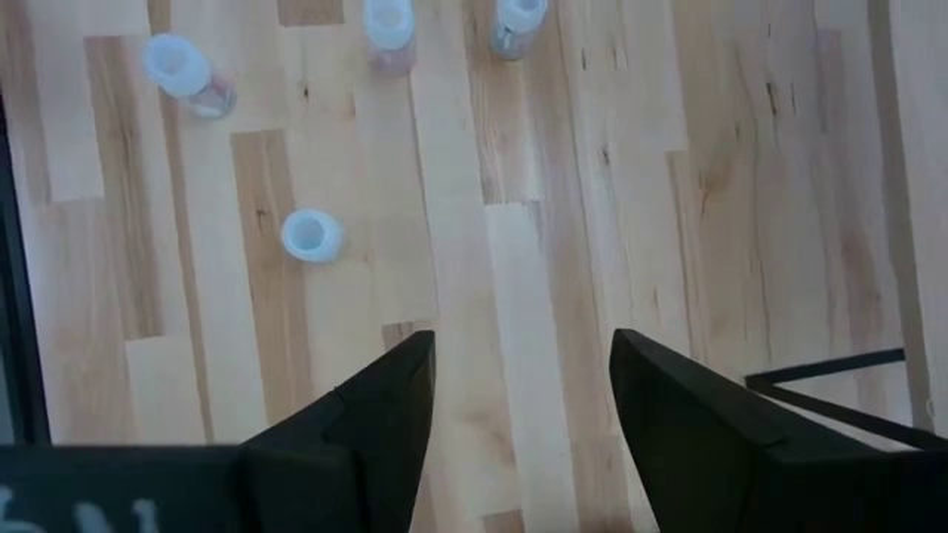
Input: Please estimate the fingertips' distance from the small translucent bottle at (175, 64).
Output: 30.0 cm
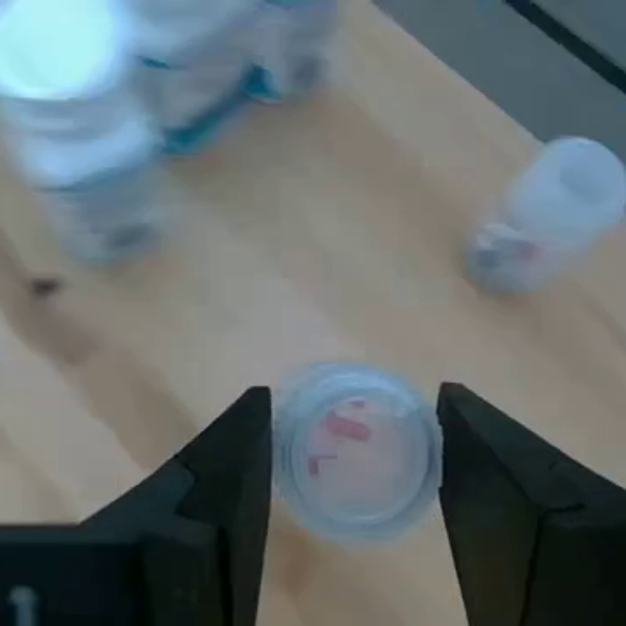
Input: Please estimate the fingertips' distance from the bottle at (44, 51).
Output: 12.3 cm
